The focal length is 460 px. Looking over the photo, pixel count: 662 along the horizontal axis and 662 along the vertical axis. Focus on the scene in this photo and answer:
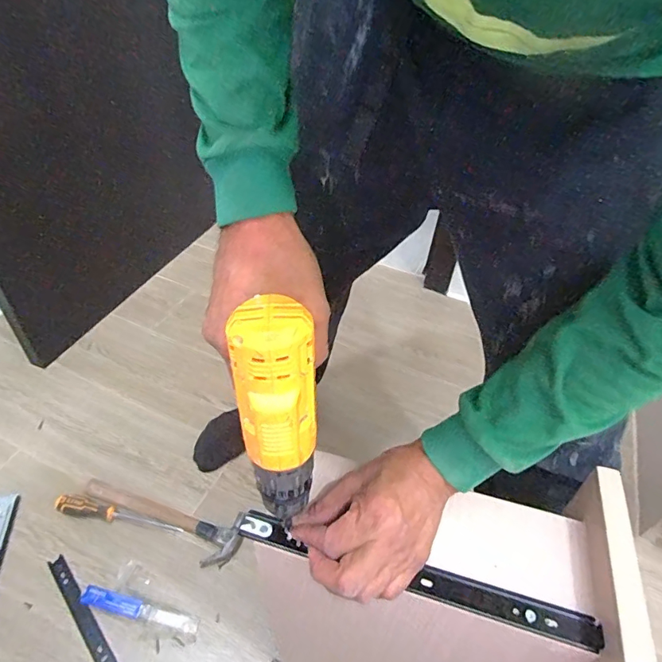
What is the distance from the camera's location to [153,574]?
72.2 centimetres

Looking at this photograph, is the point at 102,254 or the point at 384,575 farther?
the point at 102,254

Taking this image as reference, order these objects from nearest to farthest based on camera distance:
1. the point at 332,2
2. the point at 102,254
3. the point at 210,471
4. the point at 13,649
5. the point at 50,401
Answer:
the point at 332,2 < the point at 13,649 < the point at 210,471 < the point at 50,401 < the point at 102,254

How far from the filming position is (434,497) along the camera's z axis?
15.27 inches

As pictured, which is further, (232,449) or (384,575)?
(232,449)

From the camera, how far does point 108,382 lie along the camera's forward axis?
40.60 inches

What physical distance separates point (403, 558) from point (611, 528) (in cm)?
17.4

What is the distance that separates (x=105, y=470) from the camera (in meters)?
0.86

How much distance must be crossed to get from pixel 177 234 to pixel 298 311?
4.002 feet

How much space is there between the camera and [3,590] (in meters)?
0.69

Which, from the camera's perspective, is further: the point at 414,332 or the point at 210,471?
the point at 414,332

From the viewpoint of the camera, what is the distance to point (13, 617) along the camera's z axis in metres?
0.67

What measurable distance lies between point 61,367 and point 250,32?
1.01 meters

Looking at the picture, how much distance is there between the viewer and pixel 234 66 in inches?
11.78

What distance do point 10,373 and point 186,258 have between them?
0.54m

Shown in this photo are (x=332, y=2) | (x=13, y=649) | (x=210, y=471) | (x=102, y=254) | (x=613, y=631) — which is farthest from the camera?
(x=102, y=254)

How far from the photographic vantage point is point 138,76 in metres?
1.09

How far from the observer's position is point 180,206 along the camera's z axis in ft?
4.41

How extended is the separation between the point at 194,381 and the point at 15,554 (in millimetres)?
454

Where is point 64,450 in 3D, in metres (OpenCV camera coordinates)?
(-0.540, 0.242, 0.891)

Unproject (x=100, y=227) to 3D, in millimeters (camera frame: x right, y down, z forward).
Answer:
(-581, -261, 1134)

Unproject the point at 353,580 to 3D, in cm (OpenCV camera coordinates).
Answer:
(1.7, 18.4, 33.2)

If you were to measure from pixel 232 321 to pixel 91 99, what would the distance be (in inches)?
40.40
